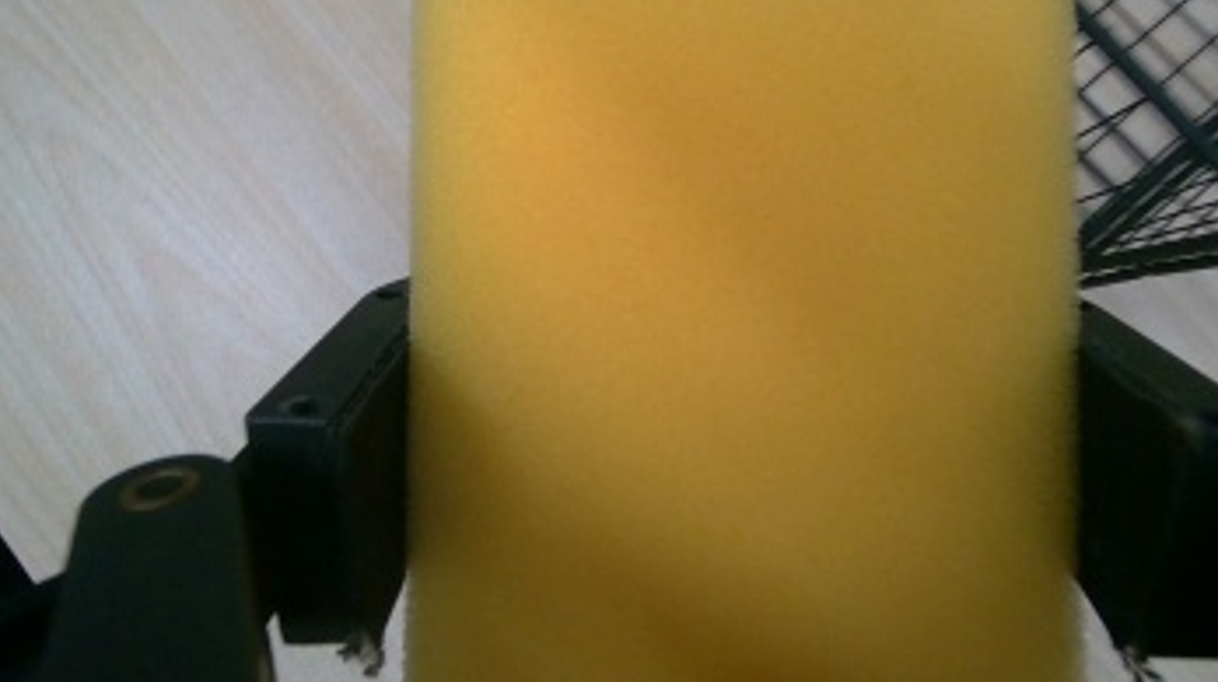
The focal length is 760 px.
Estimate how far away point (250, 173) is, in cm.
20.3
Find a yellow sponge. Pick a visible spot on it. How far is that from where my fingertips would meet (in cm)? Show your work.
Where the fingertips would meet: at (702, 306), depth ~ 11.2 cm
Yellow sponge: at (743, 253), depth ~ 7.5 cm
Ahead = object depth - fingertip depth = 7.5 - 11.2 = -3.7 cm
Right of the fingertips ~ 0.1 cm
Down from the fingertips ~ -0.7 cm
Straight-line distance = sqrt(ahead**2 + right**2 + down**2) = sqrt((-3.7)**2 + 0.1**2 + (-0.7)**2) = 3.8 cm
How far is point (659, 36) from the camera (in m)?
0.075
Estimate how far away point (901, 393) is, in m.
0.075
